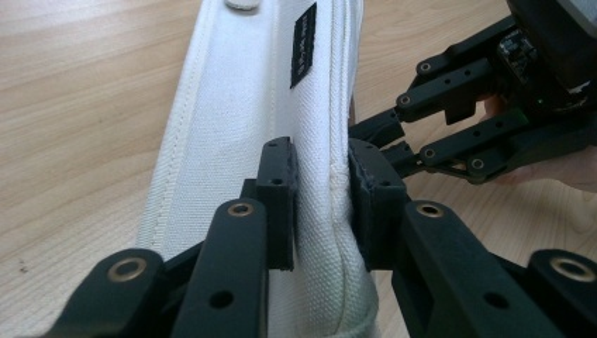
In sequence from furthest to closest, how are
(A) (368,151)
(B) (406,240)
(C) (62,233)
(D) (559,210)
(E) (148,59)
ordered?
(D) (559,210)
(E) (148,59)
(C) (62,233)
(A) (368,151)
(B) (406,240)

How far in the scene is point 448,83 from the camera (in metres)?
0.171

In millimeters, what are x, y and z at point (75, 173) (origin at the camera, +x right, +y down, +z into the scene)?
(-111, 2, 151)

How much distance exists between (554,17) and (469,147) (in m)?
0.061

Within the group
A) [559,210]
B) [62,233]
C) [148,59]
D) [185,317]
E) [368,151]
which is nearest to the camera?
[185,317]

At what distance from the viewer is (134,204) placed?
0.152 metres

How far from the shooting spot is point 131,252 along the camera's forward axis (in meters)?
0.062

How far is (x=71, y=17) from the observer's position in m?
0.193

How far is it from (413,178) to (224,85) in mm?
143

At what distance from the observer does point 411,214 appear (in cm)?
7.3

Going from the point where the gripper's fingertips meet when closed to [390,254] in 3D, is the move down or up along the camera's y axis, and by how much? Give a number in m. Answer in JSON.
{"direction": "down", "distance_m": 0.028}

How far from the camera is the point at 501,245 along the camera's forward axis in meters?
0.212

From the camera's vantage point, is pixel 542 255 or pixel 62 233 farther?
pixel 62 233

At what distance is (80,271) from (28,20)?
158 millimetres

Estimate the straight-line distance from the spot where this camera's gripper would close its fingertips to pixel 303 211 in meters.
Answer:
0.024

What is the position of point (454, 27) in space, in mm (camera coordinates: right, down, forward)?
(172, -158, 337)

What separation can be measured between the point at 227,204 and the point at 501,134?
137 mm

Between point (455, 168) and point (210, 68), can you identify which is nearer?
point (455, 168)

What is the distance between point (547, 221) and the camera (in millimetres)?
236

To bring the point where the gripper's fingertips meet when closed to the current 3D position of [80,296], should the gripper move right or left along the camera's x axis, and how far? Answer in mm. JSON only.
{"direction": "left", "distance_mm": 42}

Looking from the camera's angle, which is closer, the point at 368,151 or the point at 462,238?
the point at 462,238

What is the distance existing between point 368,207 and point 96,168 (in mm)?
143

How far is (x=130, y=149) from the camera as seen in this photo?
16.5 cm

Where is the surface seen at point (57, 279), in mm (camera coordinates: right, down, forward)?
(-103, 47, 130)

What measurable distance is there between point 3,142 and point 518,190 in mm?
335

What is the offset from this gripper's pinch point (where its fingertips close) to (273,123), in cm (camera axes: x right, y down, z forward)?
(-1.9, -2.3, 7.4)

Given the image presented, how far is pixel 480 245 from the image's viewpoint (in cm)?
6.2
